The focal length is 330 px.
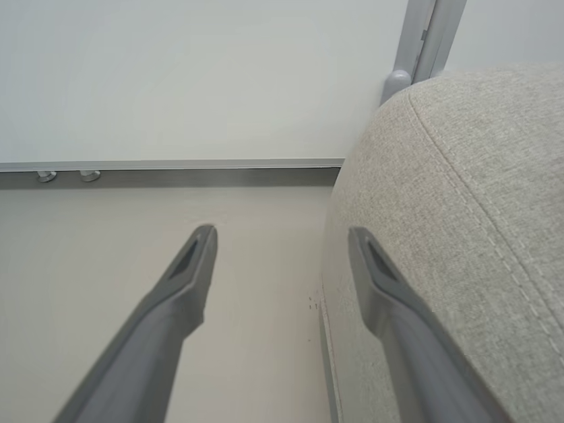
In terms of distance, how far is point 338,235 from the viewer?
27.4cm

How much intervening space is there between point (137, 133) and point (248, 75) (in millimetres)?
218

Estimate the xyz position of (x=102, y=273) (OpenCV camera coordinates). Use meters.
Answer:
(-0.282, 0.097, 0.508)

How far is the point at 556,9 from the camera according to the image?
0.45m

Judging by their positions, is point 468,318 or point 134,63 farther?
point 134,63

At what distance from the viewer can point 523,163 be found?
0.511ft

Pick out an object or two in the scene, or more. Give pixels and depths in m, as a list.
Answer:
- grey floor [42,344]: 0.427 m
- seat [479,236]: 0.146 m

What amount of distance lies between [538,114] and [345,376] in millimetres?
209

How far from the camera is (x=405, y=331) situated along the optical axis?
0.07 meters

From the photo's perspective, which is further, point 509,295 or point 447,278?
point 447,278

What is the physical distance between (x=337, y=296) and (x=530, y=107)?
183mm

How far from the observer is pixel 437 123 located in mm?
203

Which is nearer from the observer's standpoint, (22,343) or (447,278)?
(447,278)

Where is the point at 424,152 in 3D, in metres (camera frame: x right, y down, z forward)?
(0.083, -0.034, 0.195)

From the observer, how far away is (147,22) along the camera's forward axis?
0.44 m

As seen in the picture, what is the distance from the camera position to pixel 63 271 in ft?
1.68

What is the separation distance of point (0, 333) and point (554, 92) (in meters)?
0.65

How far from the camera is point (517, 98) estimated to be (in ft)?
0.62
